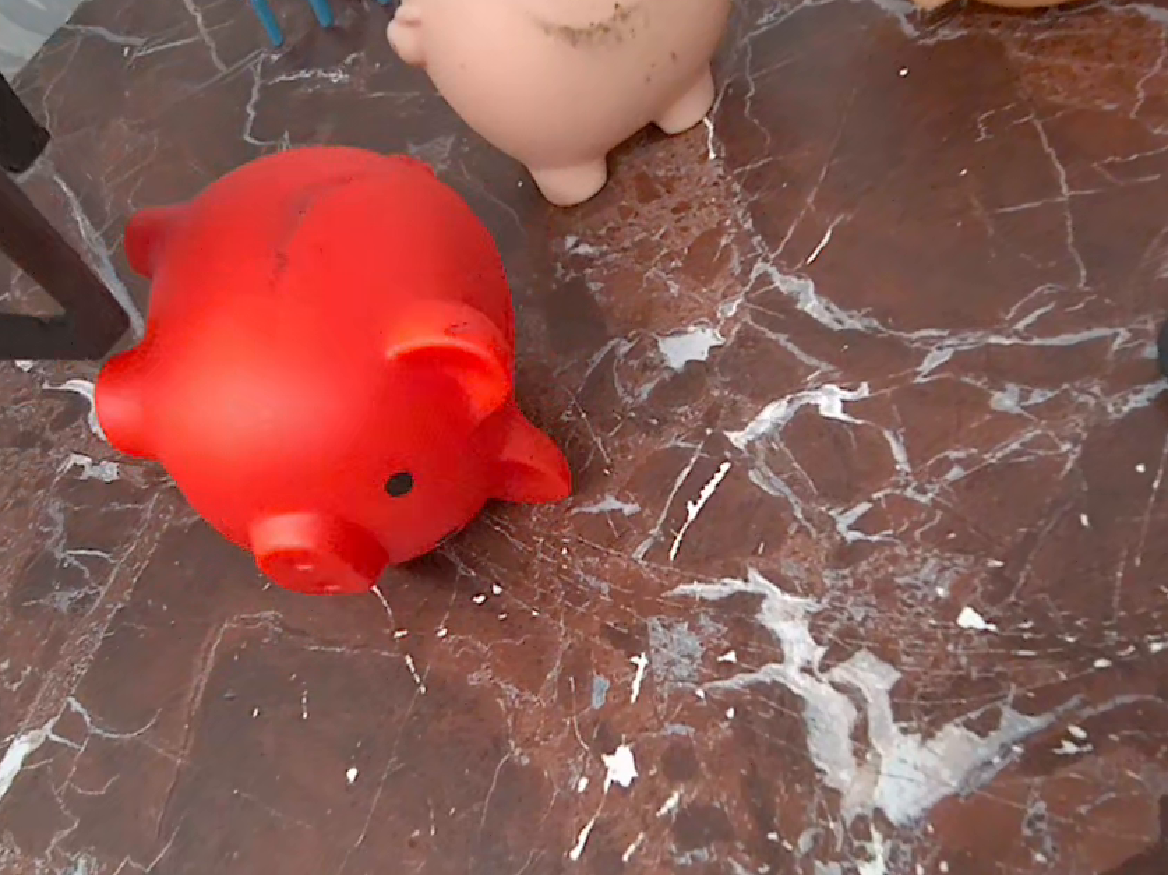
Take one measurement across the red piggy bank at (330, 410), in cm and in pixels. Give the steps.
True size ~ 10.9 cm
Edges: (225, 175), (399, 561)
Size in pixels = sqrt((399 - 225)**2 + (561 - 175)**2) = 423 px
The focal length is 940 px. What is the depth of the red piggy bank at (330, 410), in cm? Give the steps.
Depth = focal length * true size / size in pixels = 940 * 10.9 / 423 = 24.2 cm
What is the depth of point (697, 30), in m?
0.314
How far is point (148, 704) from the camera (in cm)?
31.4
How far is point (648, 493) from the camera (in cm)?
28.3
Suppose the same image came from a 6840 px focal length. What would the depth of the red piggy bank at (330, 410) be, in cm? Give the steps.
Depth = focal length * true size / size in pixels = 6840 * 10.9 / 423 = 176.3 cm
